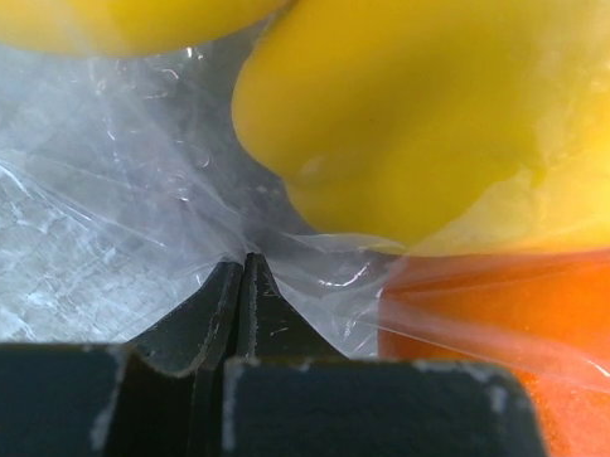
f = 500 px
<question>Estimate how far the point at [503, 208] lies from the point at [604, 117] in the physical scene. Roughly is fine. Reply in plain English.</question>
<answer>About 2 cm.</answer>
<question>How far is the point at [503, 208] from where the picture was taken? Roughly is fine. Reply in plain English.</question>
<answer>Maybe 10 cm.</answer>
<question>Who's farther from the camera here, the point at [198, 350] or the point at [374, 181]? Reply in plain English.</question>
<answer>The point at [374, 181], by depth.</answer>
<question>distance the point at [198, 350] and the point at [508, 204]
Roughly is fine. Reply in plain English.</question>
<answer>They're about 6 cm apart.</answer>
<question>Tell me how far into the scene the point at [604, 117] sits, measured from the camera. Roughly is fine. Reply in plain English.</question>
<answer>8 cm, roughly.</answer>
<question>Along the viewing direction, how far away is the point at [508, 204]? Roughly is fine. Reply in plain English.</question>
<answer>Depth: 9 cm.</answer>
<question>Does the gap between the lens and the point at [584, 56] exceed 18 cm? Reply YES or NO.</question>
<answer>NO</answer>
